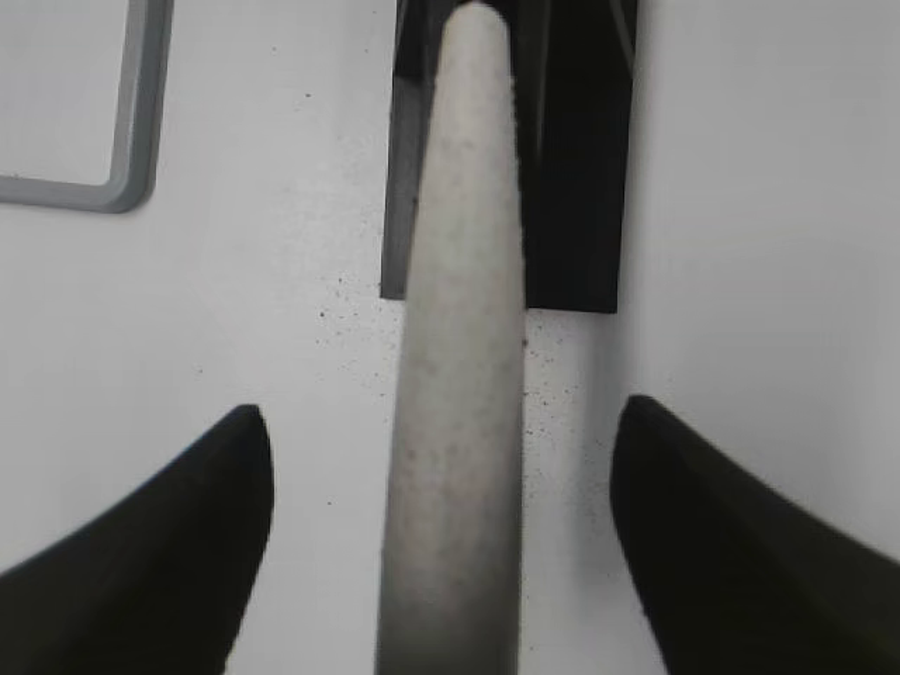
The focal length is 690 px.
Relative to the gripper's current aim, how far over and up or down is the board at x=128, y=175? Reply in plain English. Relative to where the gripper currently aims, the board at x=128, y=175 lies 10.6 cm to the left and 1.7 cm up.
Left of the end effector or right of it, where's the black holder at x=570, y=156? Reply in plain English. The black holder at x=570, y=156 lies to the gripper's right.
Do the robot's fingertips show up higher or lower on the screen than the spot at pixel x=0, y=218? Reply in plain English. In the frame, the robot's fingertips appear lower than the spot at pixel x=0, y=218.
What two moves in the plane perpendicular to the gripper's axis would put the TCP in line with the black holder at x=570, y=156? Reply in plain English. The sideways and vertical offset from the gripper's axis to the black holder at x=570, y=156 is 4.3 cm to the right and 2.6 cm up.
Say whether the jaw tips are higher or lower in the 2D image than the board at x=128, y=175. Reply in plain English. The jaw tips are lower in the 2D image.
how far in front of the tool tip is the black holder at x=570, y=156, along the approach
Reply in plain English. To be level with the black holder at x=570, y=156, the gripper must still advance 12.3 cm.
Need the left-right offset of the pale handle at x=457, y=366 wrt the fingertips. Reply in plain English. The side-to-side move that centers the gripper on the pale handle at x=457, y=366 is 0.1 cm to the right.
